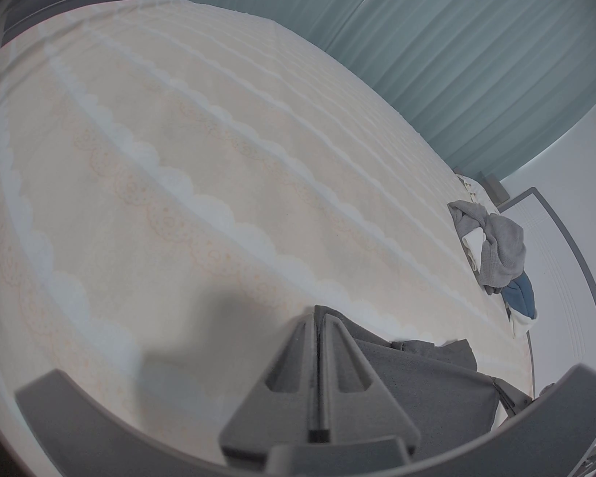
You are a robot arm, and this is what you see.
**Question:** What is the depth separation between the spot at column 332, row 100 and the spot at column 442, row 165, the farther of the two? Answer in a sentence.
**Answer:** The spot at column 442, row 165 sits 42.3 centimeters further back.

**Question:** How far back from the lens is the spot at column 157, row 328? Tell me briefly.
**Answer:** Depth: 6.5 centimeters.

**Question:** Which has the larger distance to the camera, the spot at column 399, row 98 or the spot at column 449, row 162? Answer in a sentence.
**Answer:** The spot at column 449, row 162 is farther.

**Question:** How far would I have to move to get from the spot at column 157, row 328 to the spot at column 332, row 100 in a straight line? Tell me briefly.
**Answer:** Looks like 37.5 centimeters.

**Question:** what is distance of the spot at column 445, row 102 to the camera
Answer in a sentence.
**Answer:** The depth is 83.4 centimeters.

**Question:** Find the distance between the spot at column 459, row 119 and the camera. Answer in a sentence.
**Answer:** The depth is 86.7 centimeters.

